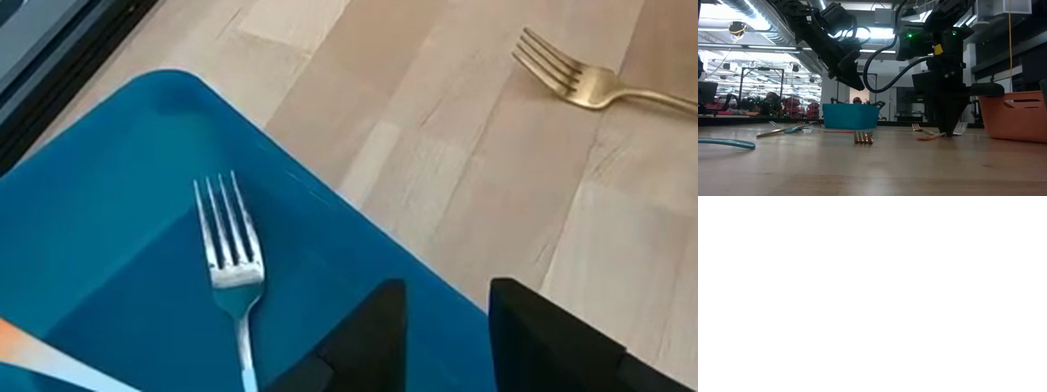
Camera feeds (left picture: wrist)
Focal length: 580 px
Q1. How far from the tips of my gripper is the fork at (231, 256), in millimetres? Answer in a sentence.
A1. The distance separating the fork at (231, 256) from the fingertips is 144 millimetres.

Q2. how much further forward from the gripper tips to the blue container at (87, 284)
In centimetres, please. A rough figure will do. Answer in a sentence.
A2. The forward distance from the fingertips along the tool axis to the blue container at (87, 284) is 11 centimetres.

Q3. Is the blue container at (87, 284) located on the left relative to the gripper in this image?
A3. yes

